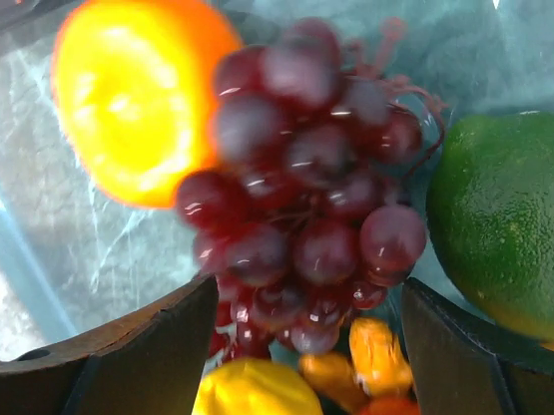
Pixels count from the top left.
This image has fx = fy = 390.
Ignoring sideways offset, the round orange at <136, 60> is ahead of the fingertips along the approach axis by 0.051 m.
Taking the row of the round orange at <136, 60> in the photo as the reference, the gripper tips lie below it.
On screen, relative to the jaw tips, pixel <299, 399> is lower.
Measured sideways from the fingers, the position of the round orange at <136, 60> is 0.059 m to the left.
